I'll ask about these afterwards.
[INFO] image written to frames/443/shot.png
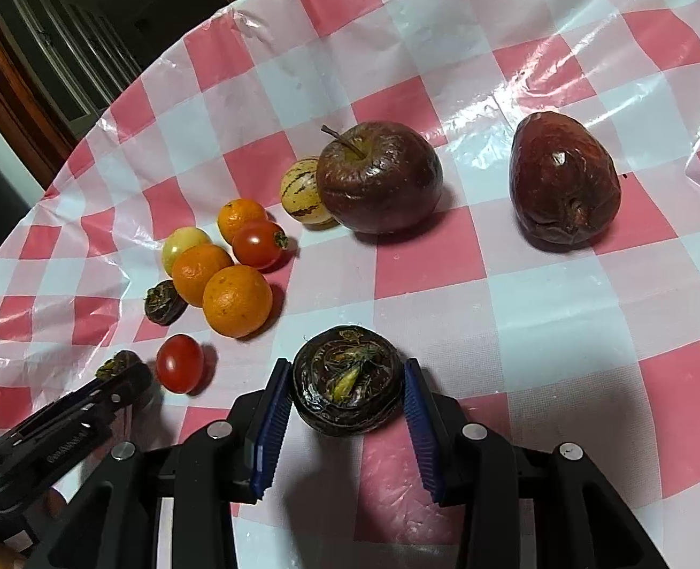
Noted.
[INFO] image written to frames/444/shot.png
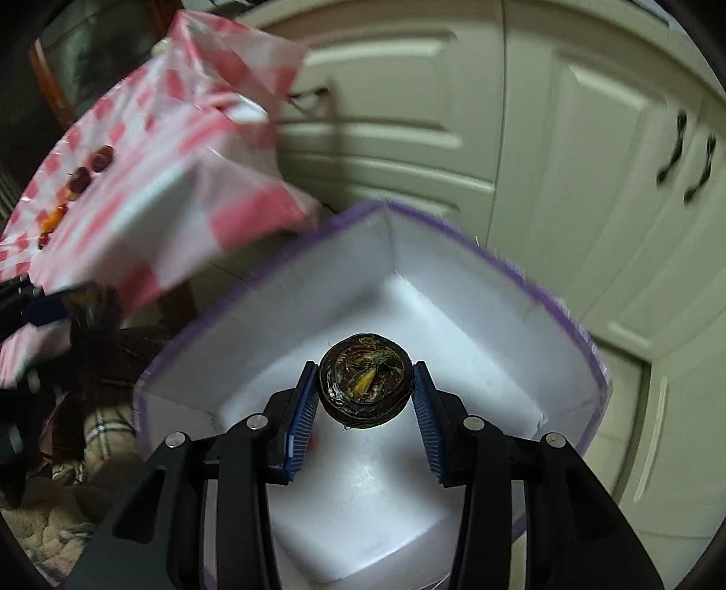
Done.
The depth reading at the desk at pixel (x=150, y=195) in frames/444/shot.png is 12.0 centimetres.
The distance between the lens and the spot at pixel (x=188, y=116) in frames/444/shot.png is 22.5 centimetres.
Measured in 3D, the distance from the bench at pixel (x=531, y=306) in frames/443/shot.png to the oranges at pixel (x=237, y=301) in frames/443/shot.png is 14.4 centimetres.
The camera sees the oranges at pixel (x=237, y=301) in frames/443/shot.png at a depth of 16.9 centimetres.
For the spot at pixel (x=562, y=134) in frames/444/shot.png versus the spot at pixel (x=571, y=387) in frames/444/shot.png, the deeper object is the spot at pixel (x=562, y=134) in frames/444/shot.png.
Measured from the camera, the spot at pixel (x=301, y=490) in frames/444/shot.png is 22.8 centimetres away.
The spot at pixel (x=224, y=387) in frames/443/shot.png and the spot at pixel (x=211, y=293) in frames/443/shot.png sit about 5.4 centimetres from each other.
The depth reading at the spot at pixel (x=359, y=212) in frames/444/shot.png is 23.6 centimetres.
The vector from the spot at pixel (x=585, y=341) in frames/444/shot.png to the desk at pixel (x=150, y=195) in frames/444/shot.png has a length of 28.8 centimetres.
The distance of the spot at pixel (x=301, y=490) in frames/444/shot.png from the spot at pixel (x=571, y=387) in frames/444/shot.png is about 26.4 centimetres.
